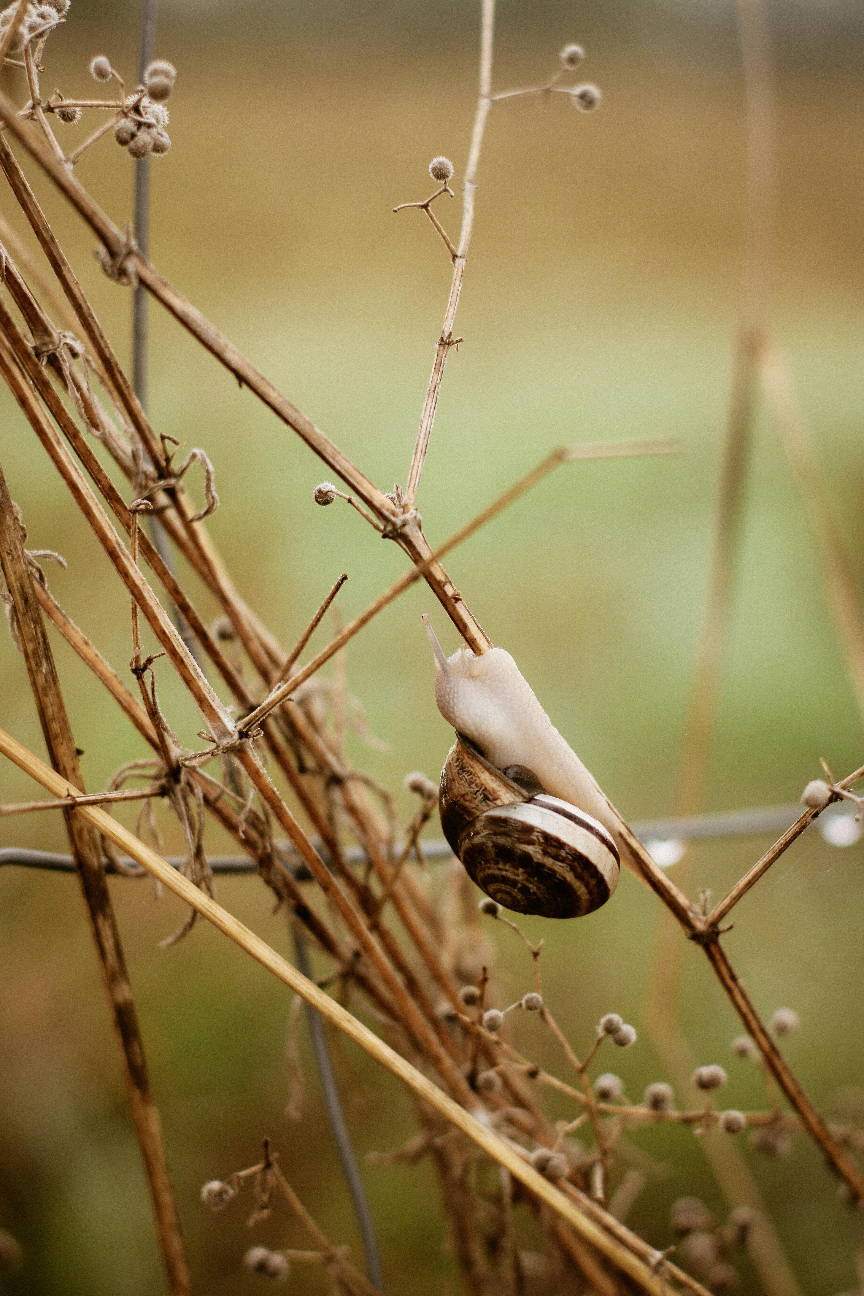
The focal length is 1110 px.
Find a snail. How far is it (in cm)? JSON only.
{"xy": [520, 793], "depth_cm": 12.4}
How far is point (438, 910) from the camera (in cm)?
16.0
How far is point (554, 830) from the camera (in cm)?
11.7
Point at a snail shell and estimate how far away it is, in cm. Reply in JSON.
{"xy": [523, 839], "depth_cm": 11.7}
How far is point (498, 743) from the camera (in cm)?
12.9
